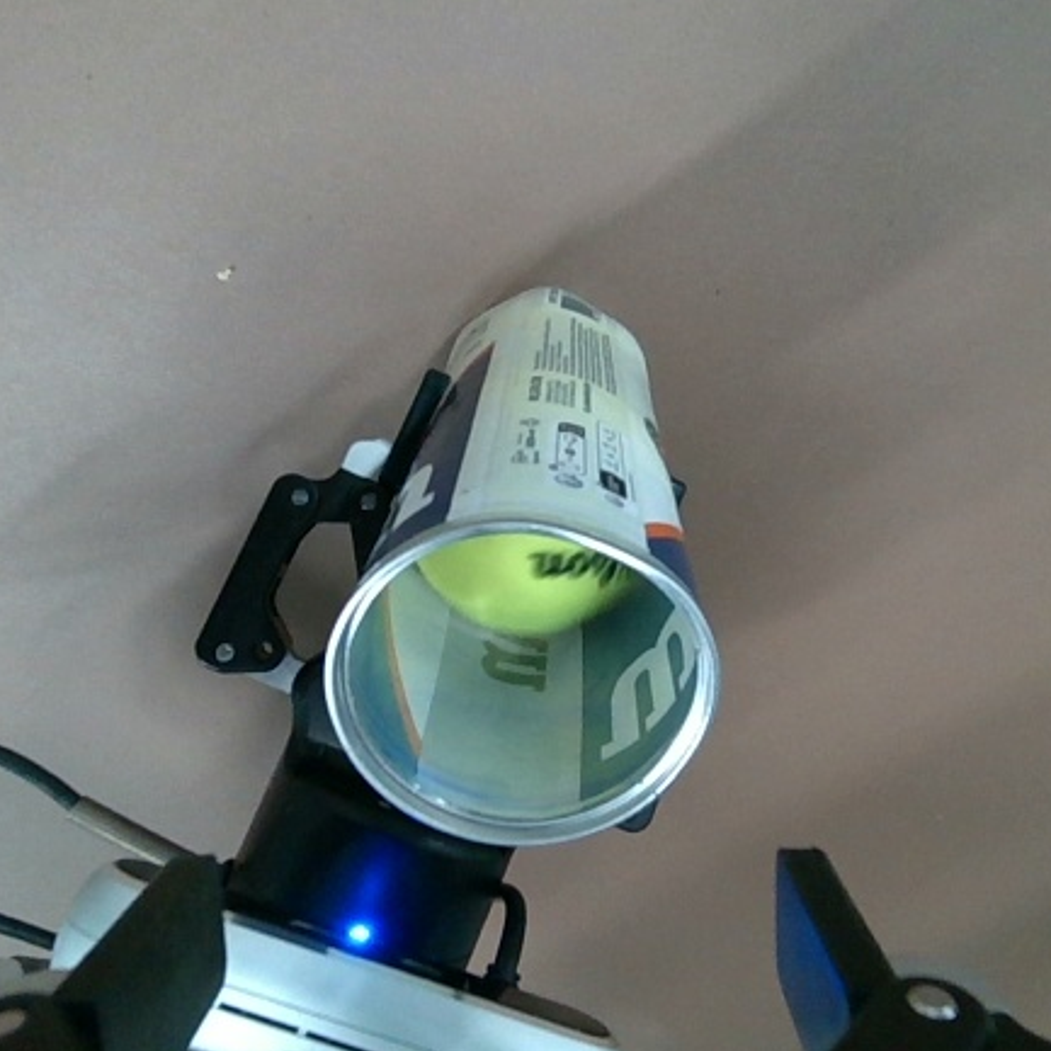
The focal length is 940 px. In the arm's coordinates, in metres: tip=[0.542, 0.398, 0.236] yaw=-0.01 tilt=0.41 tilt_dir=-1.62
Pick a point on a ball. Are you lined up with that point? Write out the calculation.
Ball: at (544, 569)
Going straight down, the gripper lands at: (522, 587)
Gap right in the picture ≈ 0.006 m
Gap up in the picture ≈ 0.005 m
Picture right, in the arm's axes = (cos(yaw), sin(yaw)) = (cos(-0.01), sin(-0.01)) = (1.000, -0.010)
Picture up, in the arm's axes = (-sin(yaw), cos(yaw)) = (0.010, 1.000)
Move = gap right × picture right + gap up × picture up = 0.006 × (1.000, -0.010) + 0.005 × (0.010, 1.000) = (0.006, 0.005) m
Target = tip + move = (0.542, 0.398) + (0.006, 0.005) = (0.548, 0.403) m
Length of the move = √(0.006² + 0.005²) = 0.008 m
Lined up (within 0.02 m)? 0.008 < 0.02, so yes
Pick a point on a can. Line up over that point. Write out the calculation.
Can: at (506, 734)
Going straight down, the gripper lands at: (522, 587)
Gap right in the picture ≈ -0.004 m
Gap up in the picture ≈ -0.023 m
Picture right, in the arm's axes = (cos(yaw), sin(yaw)) = (cos(-0.01), sin(-0.01)) = (1.000, -0.010)
Picture up, in the arm's axes = (-sin(yaw), cos(yaw)) = (0.010, 1.000)
Move = gap right × picture right + gap up × picture up = -0.004 × (1.000, -0.010) + (-0.023) × (0.010, 1.000) = (-0.004, -0.023) m
Target = tip + move = (0.542, 0.398) + (-0.004, -0.023) = (0.538, 0.375) m
Length of the move = √((-0.004)² + (-0.023)²) = 0.023 m
Lined up already (within 0.02 m)? 0.023 ≥ 0.02, so no
